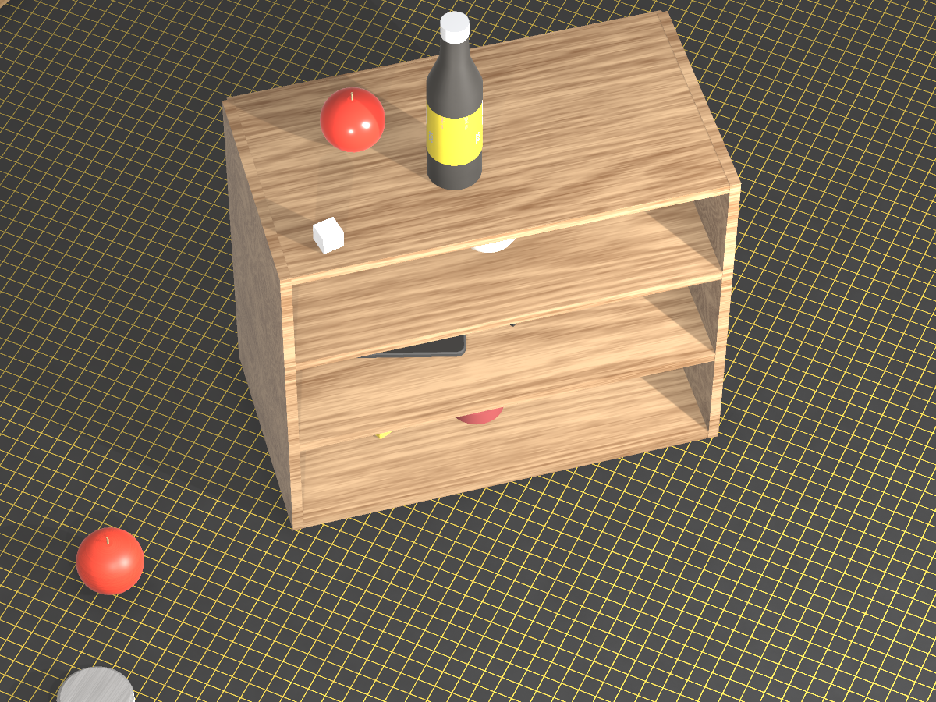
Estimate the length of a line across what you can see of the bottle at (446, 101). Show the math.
True size ≈ 5.9 cm
Opposite edges: (426, 101), (482, 101)
Apparent size = 482 - 426 = 56 px
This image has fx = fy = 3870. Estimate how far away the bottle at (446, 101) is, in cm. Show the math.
Depth = focal length · true size / apparent size = 3870 · 5.9 / 56 = 407.7 cm
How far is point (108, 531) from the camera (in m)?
4.36
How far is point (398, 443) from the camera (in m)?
4.50
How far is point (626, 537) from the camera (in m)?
4.44
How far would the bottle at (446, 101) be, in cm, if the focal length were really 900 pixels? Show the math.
Depth = focal length · true size / apparent size = 900 · 5.9 / 56 = 94.8 cm
